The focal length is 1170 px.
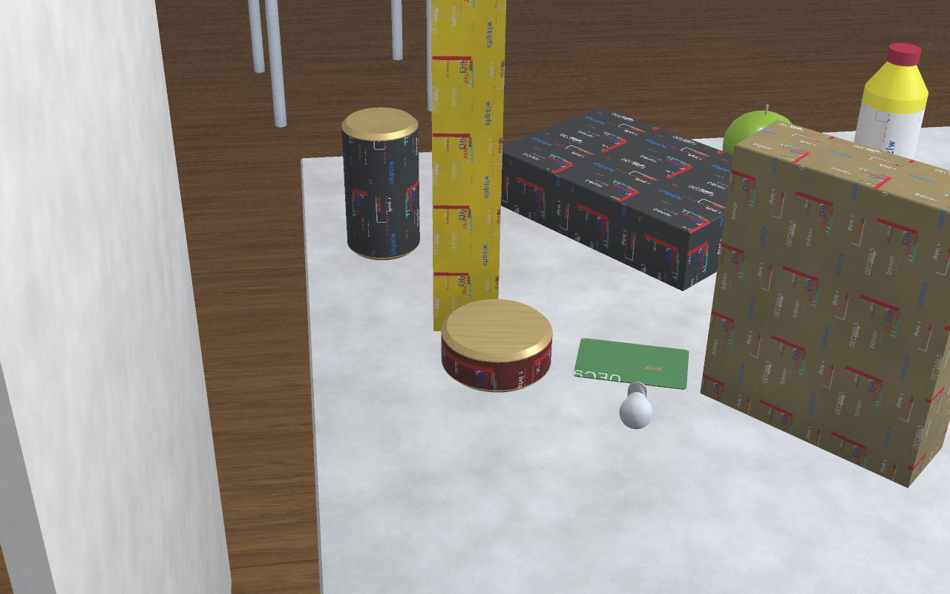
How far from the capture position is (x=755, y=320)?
0.817 meters

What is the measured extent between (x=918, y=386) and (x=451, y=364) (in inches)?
12.93

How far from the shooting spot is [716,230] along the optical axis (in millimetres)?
1005

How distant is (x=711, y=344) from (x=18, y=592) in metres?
0.495

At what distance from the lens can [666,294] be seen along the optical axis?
3.284 feet

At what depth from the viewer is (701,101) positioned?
117.69 inches

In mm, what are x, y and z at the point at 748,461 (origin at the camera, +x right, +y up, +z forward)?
(190, -114, 811)

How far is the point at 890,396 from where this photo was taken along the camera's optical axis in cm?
76.9

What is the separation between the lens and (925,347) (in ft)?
2.421

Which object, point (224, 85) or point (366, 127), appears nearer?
point (366, 127)

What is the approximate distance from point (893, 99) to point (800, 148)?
421 mm

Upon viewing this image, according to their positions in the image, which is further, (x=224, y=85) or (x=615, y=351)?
(x=224, y=85)

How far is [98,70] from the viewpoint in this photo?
0.801 m

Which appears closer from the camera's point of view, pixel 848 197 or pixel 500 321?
pixel 848 197

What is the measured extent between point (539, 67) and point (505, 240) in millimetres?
2189

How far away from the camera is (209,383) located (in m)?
1.914

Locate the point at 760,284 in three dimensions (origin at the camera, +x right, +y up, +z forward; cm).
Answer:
(19.6, 0.9, 80.2)
